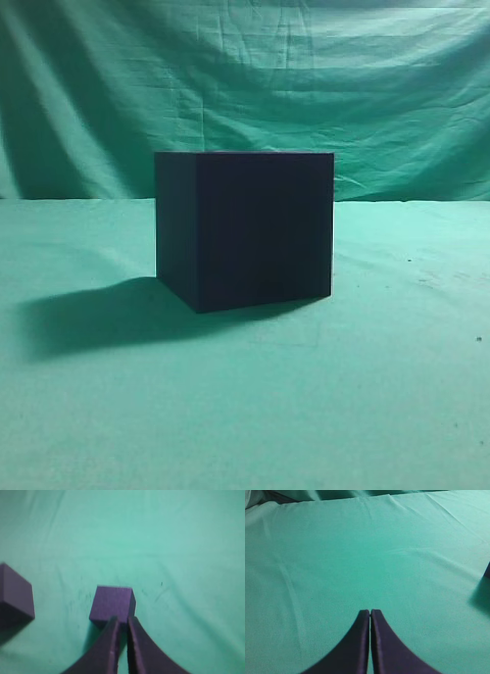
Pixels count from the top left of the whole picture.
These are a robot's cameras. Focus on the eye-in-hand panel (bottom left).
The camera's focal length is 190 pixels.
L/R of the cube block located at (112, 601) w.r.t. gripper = Left
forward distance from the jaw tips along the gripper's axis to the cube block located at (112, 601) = 13.8 centimeters
